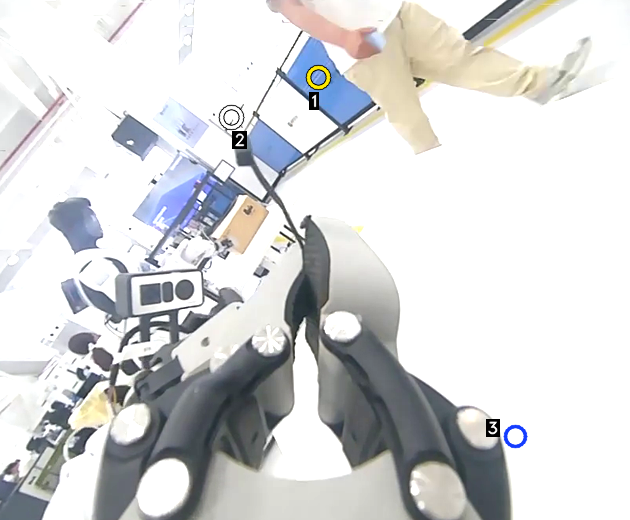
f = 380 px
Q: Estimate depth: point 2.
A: 5.70 m.
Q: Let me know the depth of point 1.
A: 3.31 m.
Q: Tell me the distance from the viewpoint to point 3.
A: 0.28 m.
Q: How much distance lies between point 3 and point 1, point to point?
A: 3.57 m.
